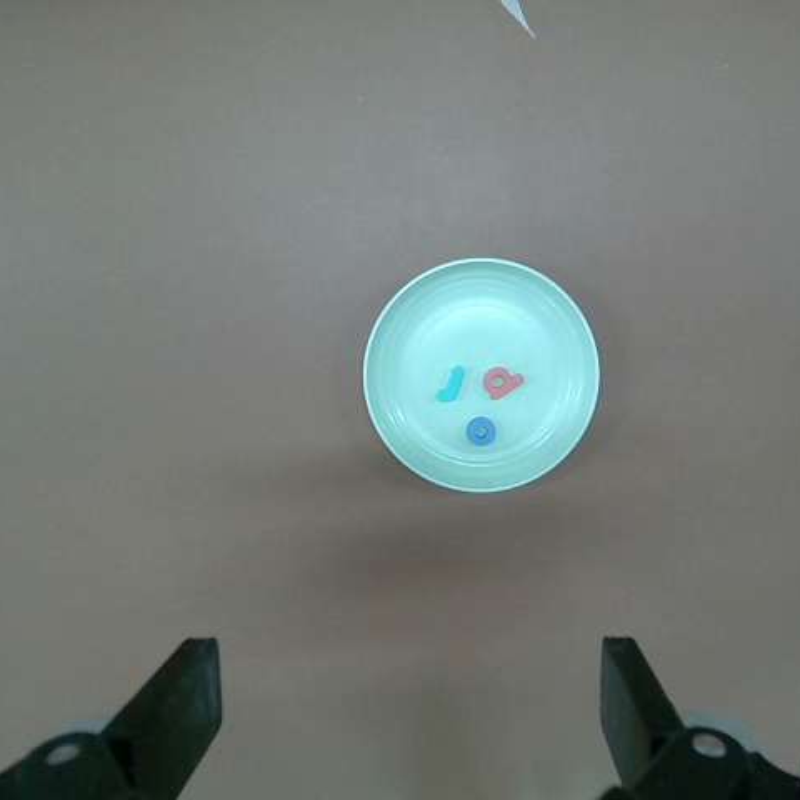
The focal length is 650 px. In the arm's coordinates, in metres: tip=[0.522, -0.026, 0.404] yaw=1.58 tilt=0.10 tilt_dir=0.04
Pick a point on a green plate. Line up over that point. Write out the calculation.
Green plate: pixel (479, 362)
Going straight down, the gripper lands at: (439, 390)
Error right in the picture ≈ 0.034 m
Error up in the picture ≈ 0.024 m
Picture right, in the arm's axes = (cos(yaw), sin(yaw)) = (cos(1.58), sin(1.58)) = (-0.009, 1.000)
Picture up, in the arm's axes = (-sin(yaw), cos(yaw)) = (-1.000, -0.009)
Move = error right × picture right + error up × picture up = 0.034 × (-0.009, 1.000) + 0.024 × (-1.000, -0.009) = (-0.024, 0.034) m
New position = tip + move = (0.522, -0.026) + (-0.024, 0.034) = (0.498, 0.008) m
Distance to move = √((-0.024)² + 0.034²) = 0.042 m
Lined up already (within 0.02 m)? 0.042 ≥ 0.02, so no
